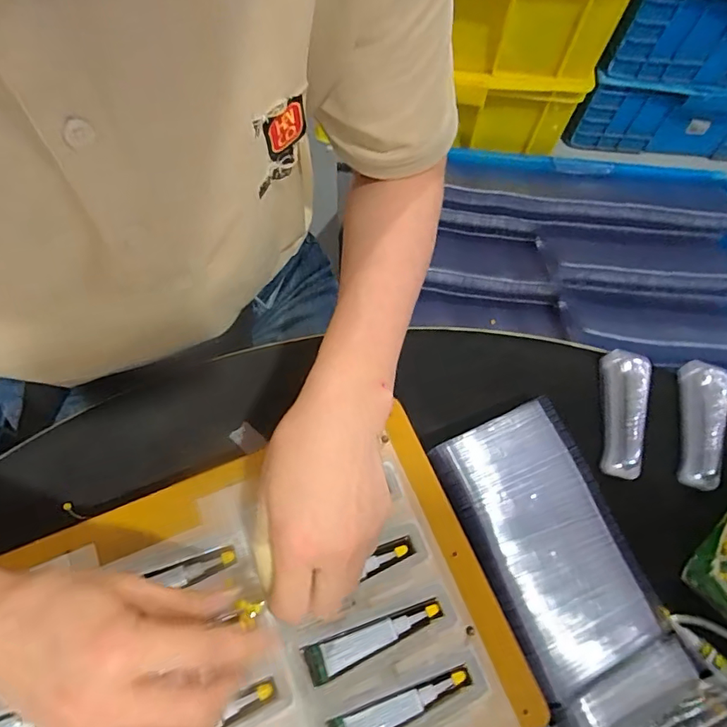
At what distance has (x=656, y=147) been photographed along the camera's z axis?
2.514ft

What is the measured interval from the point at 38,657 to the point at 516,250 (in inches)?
26.10

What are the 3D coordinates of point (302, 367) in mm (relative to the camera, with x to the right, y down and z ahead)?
(-51, 4, 409)

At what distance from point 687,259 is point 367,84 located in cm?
60.4

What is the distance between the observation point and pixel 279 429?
0.871 feet

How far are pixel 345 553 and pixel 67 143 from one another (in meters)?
0.22

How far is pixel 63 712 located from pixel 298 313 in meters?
0.38

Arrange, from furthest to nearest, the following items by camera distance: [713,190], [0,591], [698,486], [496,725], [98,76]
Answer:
[713,190]
[698,486]
[496,725]
[0,591]
[98,76]

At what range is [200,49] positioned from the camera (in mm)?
187

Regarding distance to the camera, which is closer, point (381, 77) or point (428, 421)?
point (381, 77)

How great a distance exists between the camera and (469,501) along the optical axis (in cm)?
35.5

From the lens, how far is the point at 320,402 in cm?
26.3

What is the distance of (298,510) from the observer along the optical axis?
251 mm

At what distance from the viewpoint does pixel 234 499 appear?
34.1 cm

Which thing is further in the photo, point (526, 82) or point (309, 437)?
point (526, 82)

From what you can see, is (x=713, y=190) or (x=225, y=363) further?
(x=713, y=190)

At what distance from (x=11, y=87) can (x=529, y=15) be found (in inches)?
23.36

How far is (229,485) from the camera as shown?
0.34 metres

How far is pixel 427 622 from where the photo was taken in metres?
0.32

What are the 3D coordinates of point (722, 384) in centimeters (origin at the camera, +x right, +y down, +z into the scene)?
(30.1, 1.8, 41.2)

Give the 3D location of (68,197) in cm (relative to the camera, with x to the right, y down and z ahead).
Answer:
(-12.4, -7.0, 20.5)

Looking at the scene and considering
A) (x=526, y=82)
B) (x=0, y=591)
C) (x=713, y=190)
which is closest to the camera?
(x=0, y=591)

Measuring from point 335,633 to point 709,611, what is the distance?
0.916 ft
